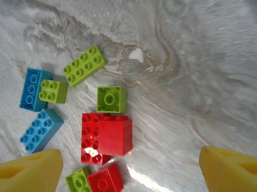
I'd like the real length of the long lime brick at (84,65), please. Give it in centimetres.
Roughly 6.4 centimetres.

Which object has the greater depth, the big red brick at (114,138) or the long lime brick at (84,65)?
That would be the long lime brick.

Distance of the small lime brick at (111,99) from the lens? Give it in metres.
Looks like 0.201 metres.

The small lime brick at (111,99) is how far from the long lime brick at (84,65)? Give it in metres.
I get 0.065 metres.

